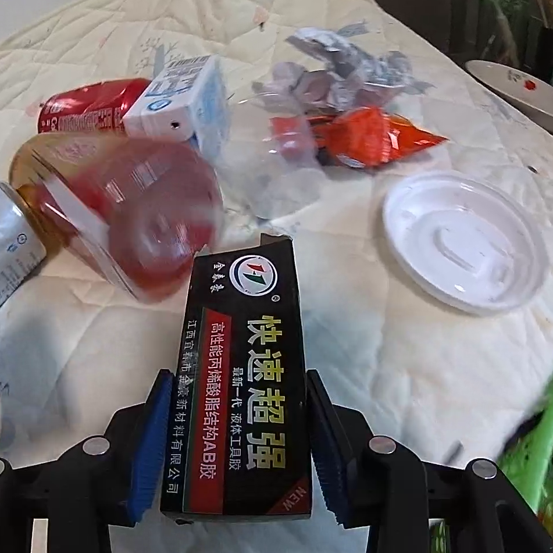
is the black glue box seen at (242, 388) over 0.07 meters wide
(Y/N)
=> N.
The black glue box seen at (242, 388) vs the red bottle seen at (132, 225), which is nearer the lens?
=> The black glue box.
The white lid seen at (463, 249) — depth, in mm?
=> 165 millimeters.
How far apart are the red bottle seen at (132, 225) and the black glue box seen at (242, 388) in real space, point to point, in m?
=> 0.078 meters.
